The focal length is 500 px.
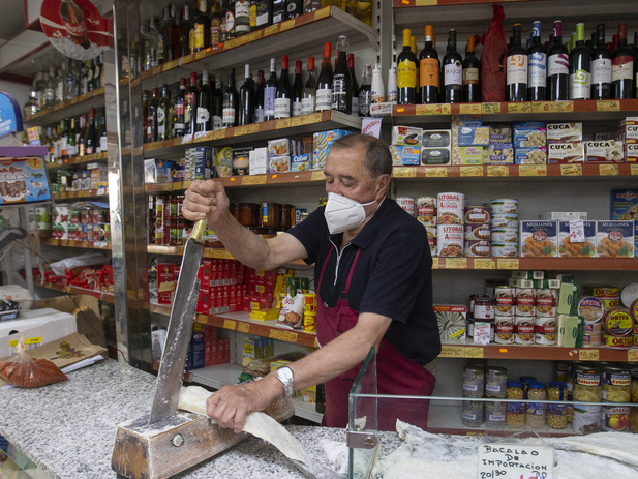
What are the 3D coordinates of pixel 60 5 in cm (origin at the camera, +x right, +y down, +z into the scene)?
(-141, -127, 296)

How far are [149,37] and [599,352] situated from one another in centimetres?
395

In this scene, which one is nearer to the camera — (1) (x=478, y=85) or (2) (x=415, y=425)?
(2) (x=415, y=425)

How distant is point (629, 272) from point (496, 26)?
5.17ft

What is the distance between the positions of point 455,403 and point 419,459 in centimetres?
14

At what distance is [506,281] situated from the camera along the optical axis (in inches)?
112

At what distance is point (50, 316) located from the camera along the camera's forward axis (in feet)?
7.42

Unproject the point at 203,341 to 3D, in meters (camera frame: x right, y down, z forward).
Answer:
(-0.86, 0.77, 3.78)

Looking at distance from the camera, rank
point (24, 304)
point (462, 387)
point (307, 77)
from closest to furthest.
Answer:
point (24, 304), point (462, 387), point (307, 77)

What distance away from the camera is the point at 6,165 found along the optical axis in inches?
94.1

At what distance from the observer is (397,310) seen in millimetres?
1501

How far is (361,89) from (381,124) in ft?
1.26

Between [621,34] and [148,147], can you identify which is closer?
[621,34]

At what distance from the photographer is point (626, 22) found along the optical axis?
2.74 m

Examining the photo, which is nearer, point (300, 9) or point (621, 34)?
point (621, 34)

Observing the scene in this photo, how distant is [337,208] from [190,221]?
88.5 inches

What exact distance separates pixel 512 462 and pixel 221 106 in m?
3.59

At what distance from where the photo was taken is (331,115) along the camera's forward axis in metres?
2.73

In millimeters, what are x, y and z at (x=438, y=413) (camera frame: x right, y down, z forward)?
(235, 339, 938)

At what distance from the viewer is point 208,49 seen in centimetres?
344

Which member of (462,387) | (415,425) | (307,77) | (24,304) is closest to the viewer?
(415,425)

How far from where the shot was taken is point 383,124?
9.85ft

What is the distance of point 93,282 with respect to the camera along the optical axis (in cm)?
448
